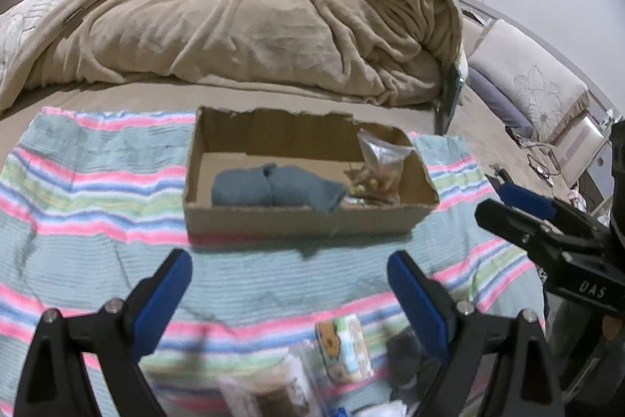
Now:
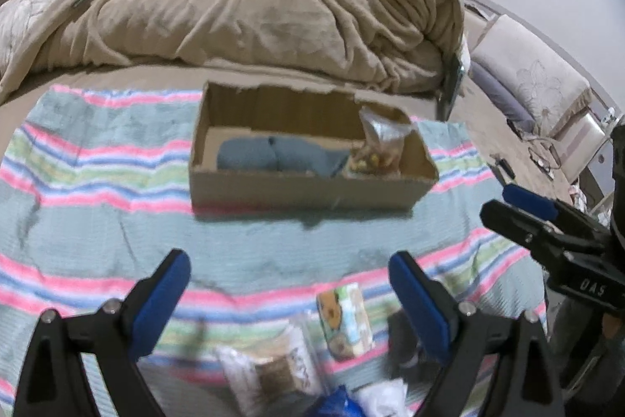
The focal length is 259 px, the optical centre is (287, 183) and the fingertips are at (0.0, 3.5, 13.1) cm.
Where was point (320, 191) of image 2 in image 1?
[317, 222]
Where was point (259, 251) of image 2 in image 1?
[257, 283]
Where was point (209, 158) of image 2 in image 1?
[203, 194]
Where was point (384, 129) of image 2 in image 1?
[383, 152]
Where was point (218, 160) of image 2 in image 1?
[212, 196]
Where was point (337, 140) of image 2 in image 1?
[335, 162]
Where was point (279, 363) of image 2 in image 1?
[279, 392]
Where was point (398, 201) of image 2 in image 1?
[398, 227]
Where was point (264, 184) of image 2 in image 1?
[260, 219]
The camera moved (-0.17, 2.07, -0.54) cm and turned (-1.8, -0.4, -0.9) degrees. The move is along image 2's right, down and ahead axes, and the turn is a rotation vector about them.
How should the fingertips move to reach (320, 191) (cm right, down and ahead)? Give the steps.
Same point in image 1: (317, 222)
Lens distortion: small
Without the rotation = (317, 222) rotated by (1.8, 0.4, 0.9) degrees = (318, 214)
Disparity in y = 214 − 191 = 23 px
Pixels from centre = 214 − 183 = 31 px
Depth = (focal length × move down − pixels from centre × move ahead) / disparity = (259 × 2.07 − 31 × (-0.54)) / 23 = (536.13 − (-16.74)) / 23 = 552.87 / 23 = 24.0 cm
Right of the camera = (x − centre x) × depth / focal length = (320 − 287) × 24.0 / 259 = 3.1 cm
Down from the camera = (y − centre y) × depth / focal length = (191 − 183) × 24.0 / 259 = 0.7 cm
From the fingertips = (right, down, depth) − fingertips = (3.1, 0.7, 24.0) − (0.0, 3.5, 13.1) = (3.1, -2.8, 10.9) cm
Between the fingers? no
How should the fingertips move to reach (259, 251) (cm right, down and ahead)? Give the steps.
Same point in image 1: (257, 283)
Lens distortion: too large to triangulate
Estimated depth ≈ 22.6 cm
Right of the camera ≈ -2.5 cm
Down from the camera ≈ 6.1 cm
From the fingertips = (right, down, depth) − fingertips = (-2.5, 6.1, 22.6) − (0.0, 3.5, 13.1) = (-2.5, 2.6, 9.5) cm
Between the fingers? no
